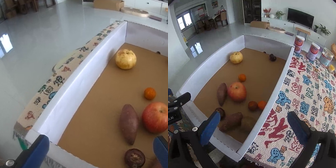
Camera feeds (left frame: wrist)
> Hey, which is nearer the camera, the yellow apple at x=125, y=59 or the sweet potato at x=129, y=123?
The sweet potato
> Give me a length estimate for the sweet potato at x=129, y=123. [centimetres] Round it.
7 cm
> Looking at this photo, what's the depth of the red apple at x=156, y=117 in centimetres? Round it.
23 cm
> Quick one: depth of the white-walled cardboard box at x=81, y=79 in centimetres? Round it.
25 cm
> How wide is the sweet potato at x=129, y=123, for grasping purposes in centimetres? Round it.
4 cm
